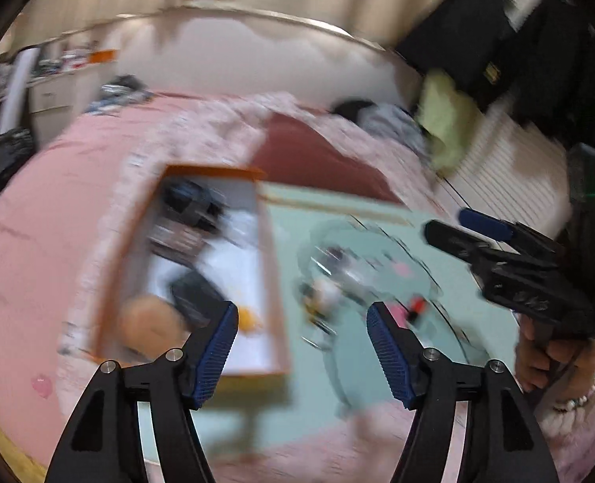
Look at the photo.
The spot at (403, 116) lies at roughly 1075 millimetres from the camera.
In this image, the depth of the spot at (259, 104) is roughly 936 millimetres.
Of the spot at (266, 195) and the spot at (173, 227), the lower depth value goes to the spot at (173, 227).
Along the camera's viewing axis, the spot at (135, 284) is 172 millimetres out.
